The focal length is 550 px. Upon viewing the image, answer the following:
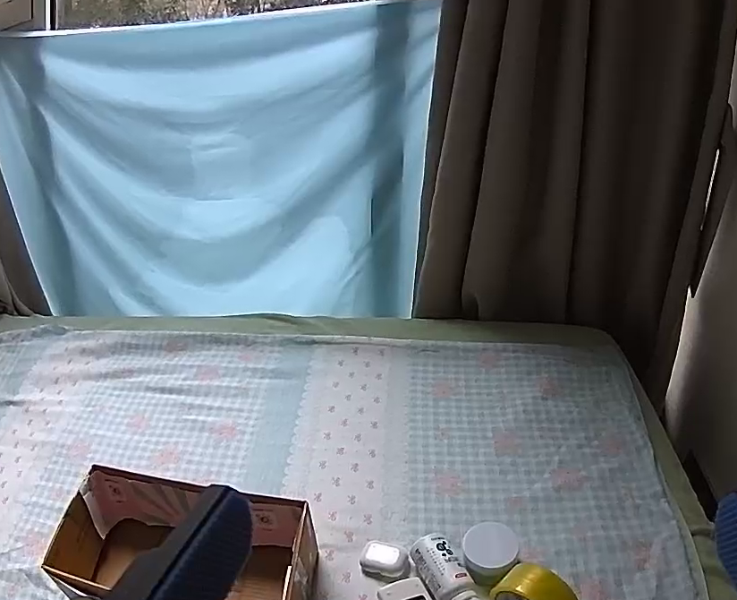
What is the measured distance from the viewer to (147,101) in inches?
45.42

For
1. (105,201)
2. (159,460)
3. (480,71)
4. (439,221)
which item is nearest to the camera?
(159,460)

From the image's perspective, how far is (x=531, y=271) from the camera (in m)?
1.074

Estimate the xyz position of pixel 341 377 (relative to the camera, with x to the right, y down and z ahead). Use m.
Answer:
(-0.049, 0.133, 0.946)

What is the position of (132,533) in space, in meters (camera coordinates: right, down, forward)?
(-0.340, 0.307, 0.661)

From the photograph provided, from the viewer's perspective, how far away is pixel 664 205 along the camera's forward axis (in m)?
0.913

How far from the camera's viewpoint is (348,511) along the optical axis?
27.48 inches

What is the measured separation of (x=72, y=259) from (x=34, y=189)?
22.3 centimetres

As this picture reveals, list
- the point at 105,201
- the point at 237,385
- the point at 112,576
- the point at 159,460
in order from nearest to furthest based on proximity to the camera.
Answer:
the point at 112,576, the point at 159,460, the point at 237,385, the point at 105,201

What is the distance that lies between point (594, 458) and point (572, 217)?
485 mm

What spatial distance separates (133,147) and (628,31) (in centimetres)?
109.2

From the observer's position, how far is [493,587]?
51.9cm

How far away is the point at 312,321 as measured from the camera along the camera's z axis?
1096 millimetres

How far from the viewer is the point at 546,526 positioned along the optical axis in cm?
64.4

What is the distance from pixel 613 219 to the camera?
999mm

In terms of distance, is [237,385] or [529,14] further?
[237,385]

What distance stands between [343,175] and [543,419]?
2.263 feet

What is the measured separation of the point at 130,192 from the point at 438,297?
80.1 cm

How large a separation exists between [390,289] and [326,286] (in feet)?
0.509

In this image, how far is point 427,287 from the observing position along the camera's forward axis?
112.1 cm

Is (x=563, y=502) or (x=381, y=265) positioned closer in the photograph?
(x=563, y=502)

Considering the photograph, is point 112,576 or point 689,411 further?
point 689,411

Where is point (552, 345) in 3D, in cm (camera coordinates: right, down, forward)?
(34.2, 8.4, 98.2)
